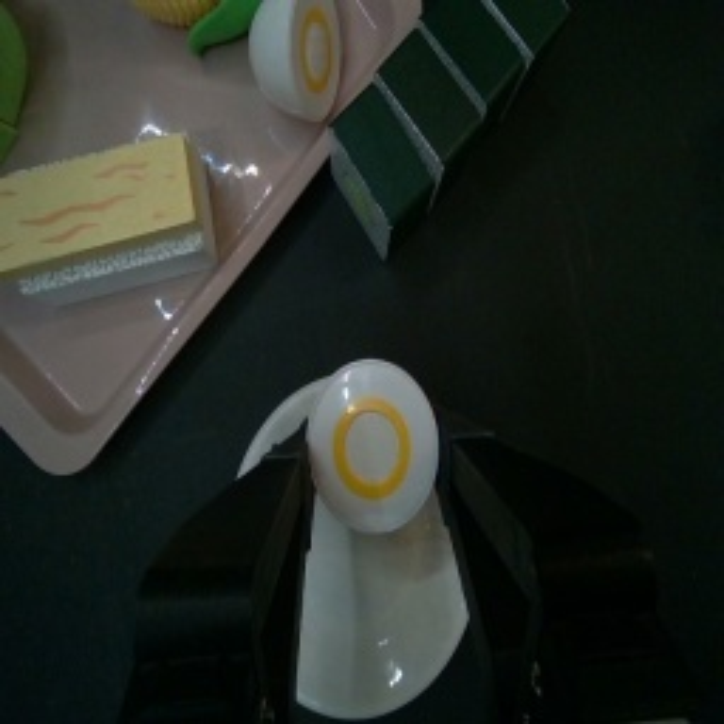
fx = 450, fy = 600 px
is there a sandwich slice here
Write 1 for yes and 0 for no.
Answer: 1
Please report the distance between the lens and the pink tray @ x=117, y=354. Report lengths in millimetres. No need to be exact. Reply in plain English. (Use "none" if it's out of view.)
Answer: Its depth is about 181 mm.
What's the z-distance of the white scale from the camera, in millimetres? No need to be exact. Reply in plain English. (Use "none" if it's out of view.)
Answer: none
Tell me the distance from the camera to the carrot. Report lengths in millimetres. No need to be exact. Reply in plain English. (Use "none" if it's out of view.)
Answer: none
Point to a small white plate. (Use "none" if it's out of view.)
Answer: x=354, y=646
